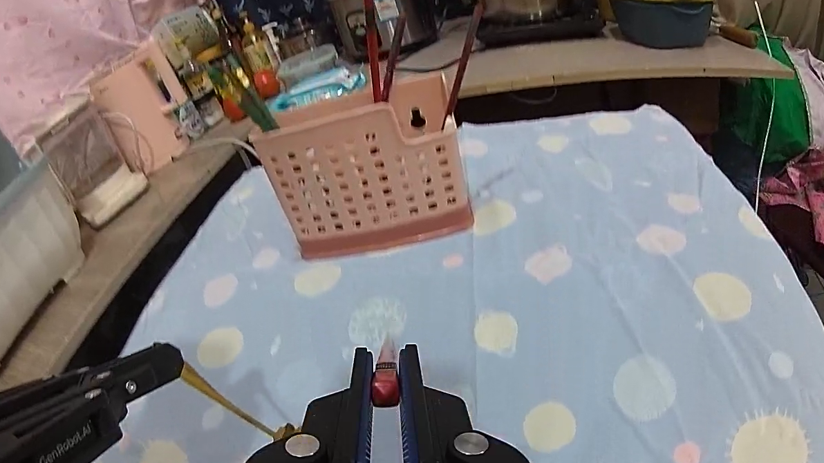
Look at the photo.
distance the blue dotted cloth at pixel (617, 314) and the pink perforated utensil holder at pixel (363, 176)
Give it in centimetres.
24.9 centimetres
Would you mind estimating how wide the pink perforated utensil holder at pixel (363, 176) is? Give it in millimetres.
181 millimetres
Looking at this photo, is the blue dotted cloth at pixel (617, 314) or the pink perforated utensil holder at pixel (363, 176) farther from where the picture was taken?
the pink perforated utensil holder
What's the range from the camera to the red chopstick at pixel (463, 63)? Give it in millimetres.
369 millimetres
